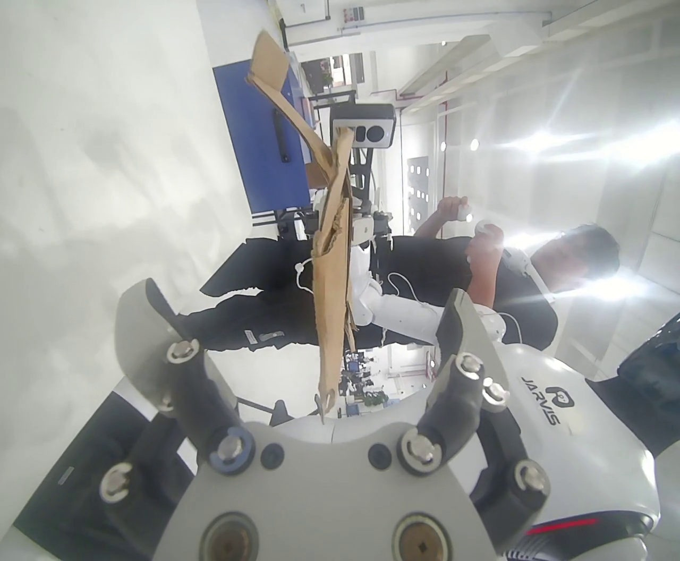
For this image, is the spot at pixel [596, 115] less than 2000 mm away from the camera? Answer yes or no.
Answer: No.
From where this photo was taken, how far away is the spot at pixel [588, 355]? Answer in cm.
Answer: Roughly 393.7 cm.
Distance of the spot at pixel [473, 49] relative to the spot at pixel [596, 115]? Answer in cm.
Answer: Roughly 305.4 cm.
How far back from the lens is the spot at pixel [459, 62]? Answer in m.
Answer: Roughly 5.637 m.
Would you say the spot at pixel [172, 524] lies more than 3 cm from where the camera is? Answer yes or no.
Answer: Yes.
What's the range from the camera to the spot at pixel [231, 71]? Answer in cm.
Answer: Roughly 64.7 cm.
